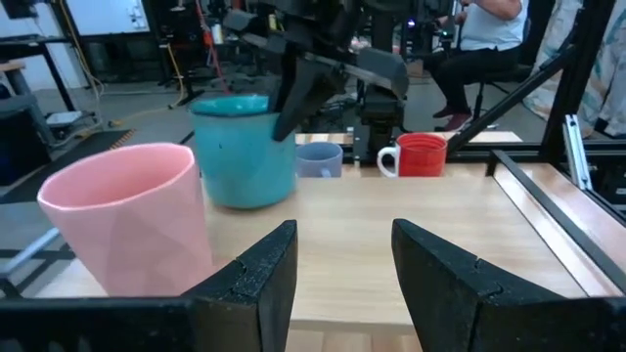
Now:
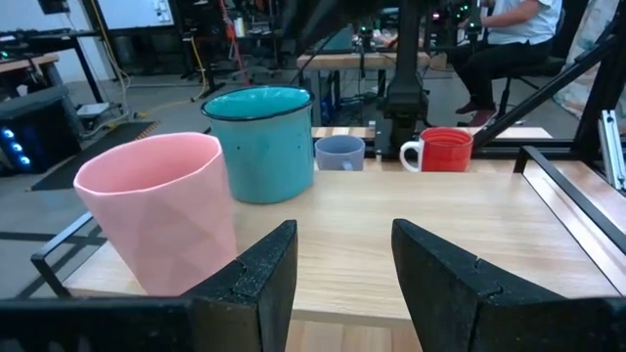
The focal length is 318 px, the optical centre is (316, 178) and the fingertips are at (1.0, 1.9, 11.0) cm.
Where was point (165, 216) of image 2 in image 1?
[137, 229]
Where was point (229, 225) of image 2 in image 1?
[204, 236]
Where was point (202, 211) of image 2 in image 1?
[176, 223]
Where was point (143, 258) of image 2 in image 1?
[114, 273]
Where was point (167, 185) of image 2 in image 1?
[139, 197]
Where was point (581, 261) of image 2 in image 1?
[549, 261]
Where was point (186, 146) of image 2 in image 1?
[159, 157]
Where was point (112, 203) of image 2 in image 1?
[80, 218]
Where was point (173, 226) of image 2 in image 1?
[145, 239]
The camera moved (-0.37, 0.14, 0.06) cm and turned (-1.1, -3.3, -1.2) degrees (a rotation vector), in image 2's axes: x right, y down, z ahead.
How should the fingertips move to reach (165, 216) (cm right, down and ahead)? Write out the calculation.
Same point in image 1: (137, 229)
Lens distortion: small
With the camera's turn undone = (137, 229) rotated by (1.1, 3.3, 1.2) degrees = (160, 218)
Parallax in x = 160 - 165 = -5 px, too small to triangulate
Depth: about 18.8 cm
Right of the camera = (x - centre x) * depth / focal length = (165 - 316) * 18.8 / 318 = -8.9 cm
Down from the camera = (y - centre y) * depth / focal length = (216 - 178) * 18.8 / 318 = 2.2 cm
Offset = (right, down, depth) - fingertips = (-8.9, 2.2, 18.8) - (1.0, 1.9, 11.0) = (-9.9, 0.3, 7.8) cm
Would closing now pinch that exact spot? no
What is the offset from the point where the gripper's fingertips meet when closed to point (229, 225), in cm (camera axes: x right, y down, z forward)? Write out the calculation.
Same point in image 1: (204, 236)
Lens distortion: small
With the camera's turn undone = (204, 236) rotated by (1.1, 3.3, 1.2) degrees = (223, 227)
Parallax in x = 223 - 229 = -6 px, too small to triangulate
Depth: about 23.7 cm
Right of the camera = (x - centre x) * depth / focal length = (229 - 316) * 23.7 / 318 = -6.5 cm
Down from the camera = (y - centre y) * depth / focal length = (225 - 178) * 23.7 / 318 = 3.5 cm
Offset = (right, down, depth) - fingertips = (-6.5, 3.5, 23.7) - (1.0, 1.9, 11.0) = (-7.5, 1.6, 12.7) cm
Would closing now pinch that exact spot? no
